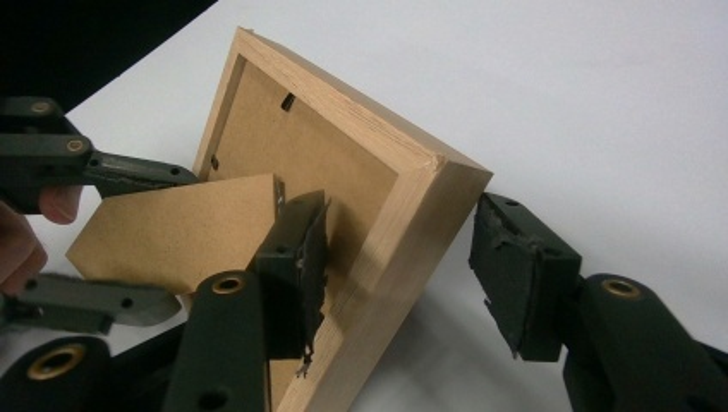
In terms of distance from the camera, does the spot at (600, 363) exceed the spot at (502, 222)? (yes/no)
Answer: No.
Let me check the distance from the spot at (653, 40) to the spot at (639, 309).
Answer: 0.198 m.
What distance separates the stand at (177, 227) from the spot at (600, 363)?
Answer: 0.123 m.
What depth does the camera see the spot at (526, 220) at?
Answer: 0.085 m.
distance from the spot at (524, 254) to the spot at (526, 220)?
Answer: 0.014 m.
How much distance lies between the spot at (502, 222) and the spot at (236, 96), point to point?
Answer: 0.115 m.
